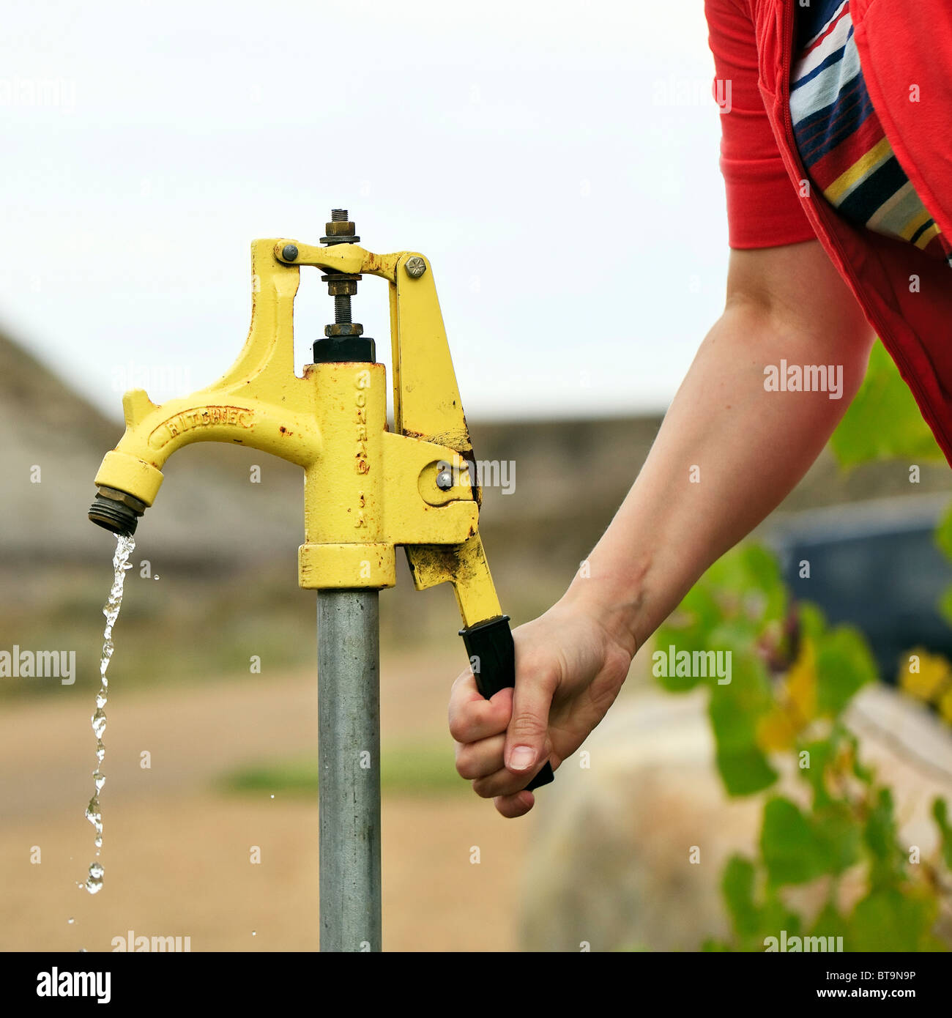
depth at the black rubber handle grip - 1.34 meters
the galvanized metal pipe depth - 1.26 meters
the curved pump spout depth - 1.26 meters
farther one between point (815, 303) and point (906, 144) - point (815, 303)
estimated depth of point (354, 692) - 1.27 meters
point (347, 391) camera distance - 1.29 meters
